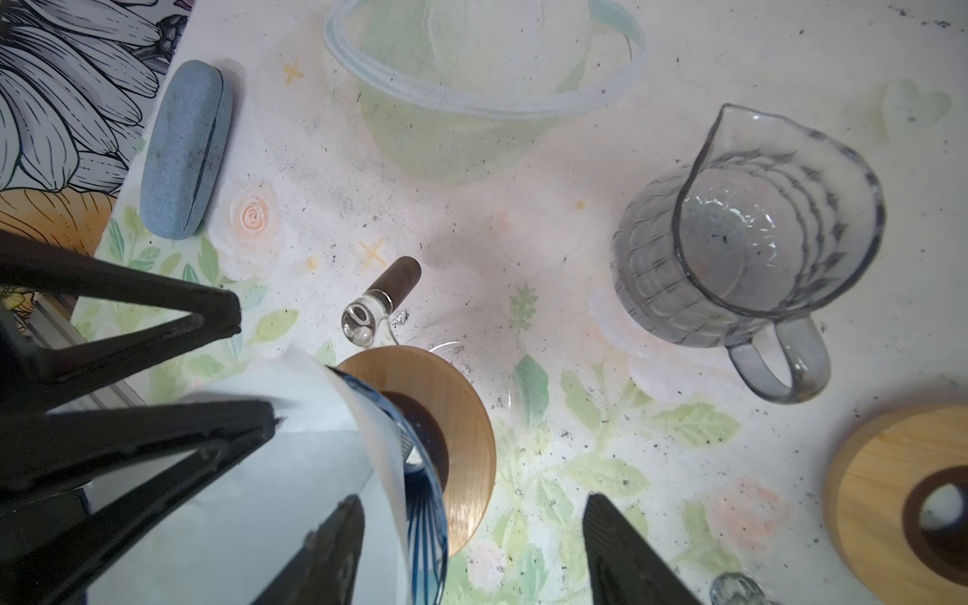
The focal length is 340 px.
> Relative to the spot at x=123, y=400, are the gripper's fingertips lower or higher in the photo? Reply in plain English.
The gripper's fingertips are lower in the photo.
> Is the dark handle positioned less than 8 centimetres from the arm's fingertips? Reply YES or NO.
NO
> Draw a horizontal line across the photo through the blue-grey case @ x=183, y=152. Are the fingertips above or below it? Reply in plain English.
The fingertips appear below the blue-grey case @ x=183, y=152 in the photo.
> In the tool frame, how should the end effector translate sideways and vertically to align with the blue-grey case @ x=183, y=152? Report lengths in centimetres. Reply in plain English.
You'd move 26.4 centimetres left and 7.7 centimetres up.
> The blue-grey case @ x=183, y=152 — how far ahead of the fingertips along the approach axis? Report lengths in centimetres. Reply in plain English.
That'd be 28.5 centimetres.
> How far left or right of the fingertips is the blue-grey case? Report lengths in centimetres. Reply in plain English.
I'd say 26.4 centimetres left.
